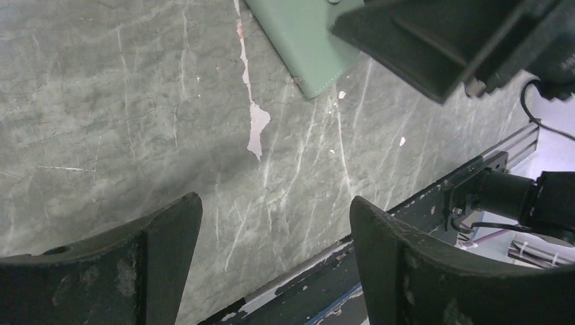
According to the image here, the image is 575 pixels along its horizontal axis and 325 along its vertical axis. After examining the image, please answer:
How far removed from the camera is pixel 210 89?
0.560 ft

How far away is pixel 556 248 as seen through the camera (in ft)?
2.006

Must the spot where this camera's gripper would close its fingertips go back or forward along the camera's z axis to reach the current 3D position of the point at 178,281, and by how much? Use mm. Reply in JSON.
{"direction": "back", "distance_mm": 32}

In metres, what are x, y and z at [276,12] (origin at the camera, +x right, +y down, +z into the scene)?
(-0.006, -0.090, 0.172)

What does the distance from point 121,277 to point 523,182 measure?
482 mm

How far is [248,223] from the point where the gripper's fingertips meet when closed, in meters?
0.068

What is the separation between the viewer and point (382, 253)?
9.7 cm

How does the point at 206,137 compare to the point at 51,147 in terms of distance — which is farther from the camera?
the point at 206,137

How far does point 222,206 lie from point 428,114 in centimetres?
25.5

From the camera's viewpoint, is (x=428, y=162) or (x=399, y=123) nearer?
(x=399, y=123)

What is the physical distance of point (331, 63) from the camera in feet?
0.646

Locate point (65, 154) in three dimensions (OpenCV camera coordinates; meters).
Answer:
(-0.104, -0.005, 0.136)

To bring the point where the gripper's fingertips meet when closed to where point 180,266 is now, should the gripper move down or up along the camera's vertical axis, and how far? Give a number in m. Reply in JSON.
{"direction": "down", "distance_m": 0.024}

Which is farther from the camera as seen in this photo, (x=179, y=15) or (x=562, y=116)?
(x=562, y=116)

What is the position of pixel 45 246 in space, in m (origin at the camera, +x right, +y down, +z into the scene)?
(-0.116, 0.040, 0.139)

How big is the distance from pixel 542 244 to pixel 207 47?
79.8cm

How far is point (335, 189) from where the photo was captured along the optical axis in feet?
0.844

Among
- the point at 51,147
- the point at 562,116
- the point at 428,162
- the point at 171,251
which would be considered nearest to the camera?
the point at 171,251

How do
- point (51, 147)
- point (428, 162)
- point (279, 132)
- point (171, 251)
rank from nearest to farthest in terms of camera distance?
point (171, 251) < point (51, 147) < point (279, 132) < point (428, 162)

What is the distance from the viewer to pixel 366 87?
25.2 centimetres

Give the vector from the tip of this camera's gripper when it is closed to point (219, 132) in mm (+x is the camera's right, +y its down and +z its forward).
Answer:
(-35, -37, 31)

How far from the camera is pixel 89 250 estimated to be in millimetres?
74

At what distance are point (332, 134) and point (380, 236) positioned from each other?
150 millimetres

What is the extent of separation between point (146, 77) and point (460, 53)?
0.163 m

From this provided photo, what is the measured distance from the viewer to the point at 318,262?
26.4 cm

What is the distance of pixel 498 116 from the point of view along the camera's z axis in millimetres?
454
